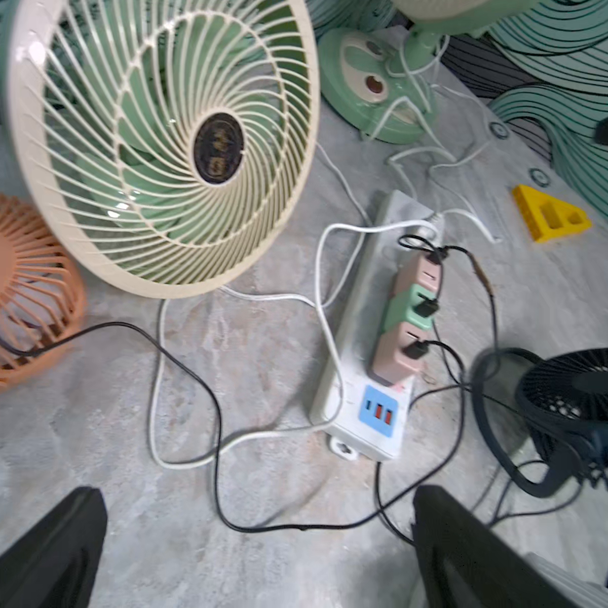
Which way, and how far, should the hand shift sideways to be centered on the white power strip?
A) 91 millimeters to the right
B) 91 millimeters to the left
A
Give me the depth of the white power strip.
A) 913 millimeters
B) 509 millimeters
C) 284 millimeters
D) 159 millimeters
C
